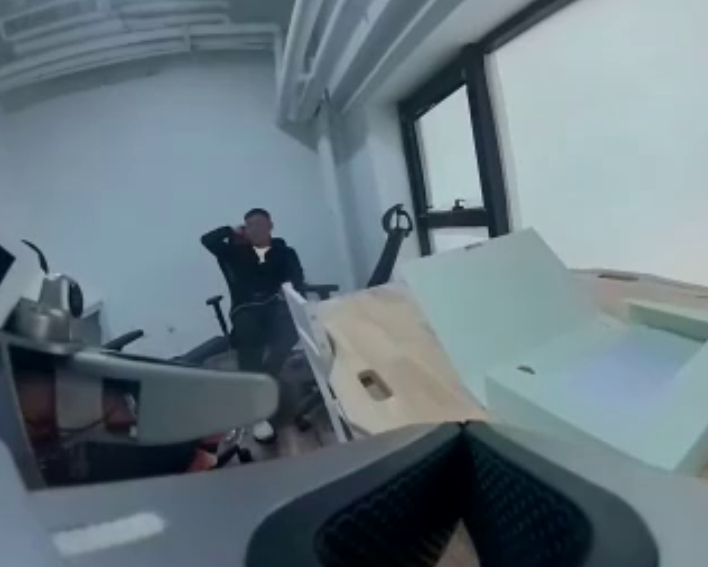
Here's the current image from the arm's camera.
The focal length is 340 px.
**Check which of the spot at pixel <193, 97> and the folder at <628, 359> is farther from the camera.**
the spot at pixel <193, 97>

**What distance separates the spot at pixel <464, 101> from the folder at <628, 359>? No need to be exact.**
172 cm

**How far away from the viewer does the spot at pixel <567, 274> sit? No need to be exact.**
55 cm

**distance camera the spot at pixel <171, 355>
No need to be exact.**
311 cm

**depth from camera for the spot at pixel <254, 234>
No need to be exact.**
236 cm

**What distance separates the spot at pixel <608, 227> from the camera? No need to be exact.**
99 cm

